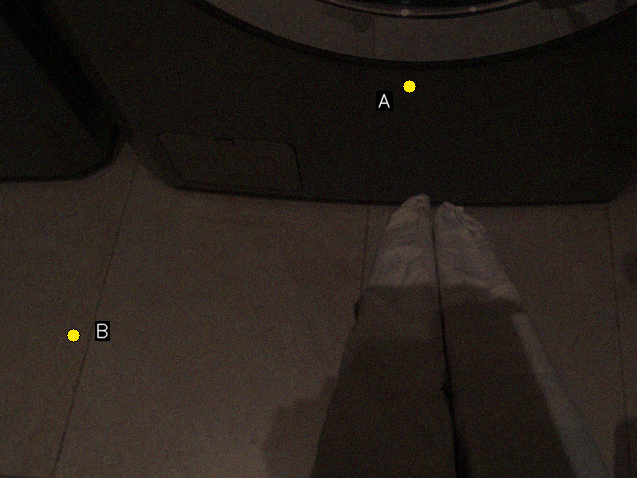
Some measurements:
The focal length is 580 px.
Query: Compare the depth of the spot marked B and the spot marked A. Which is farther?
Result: The spot marked B is the more distant one.
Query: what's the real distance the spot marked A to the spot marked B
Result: ~0.520 m
